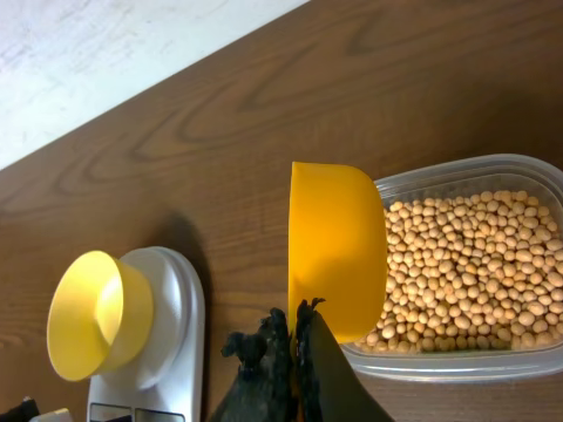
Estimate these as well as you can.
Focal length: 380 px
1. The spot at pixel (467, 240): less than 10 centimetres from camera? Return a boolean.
False
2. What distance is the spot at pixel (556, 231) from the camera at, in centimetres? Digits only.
21
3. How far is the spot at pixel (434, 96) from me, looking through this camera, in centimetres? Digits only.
33
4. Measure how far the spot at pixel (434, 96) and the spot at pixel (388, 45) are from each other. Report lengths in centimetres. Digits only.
8
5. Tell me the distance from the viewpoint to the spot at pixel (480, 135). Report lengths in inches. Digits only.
12
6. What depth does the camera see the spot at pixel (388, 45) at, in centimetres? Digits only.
37
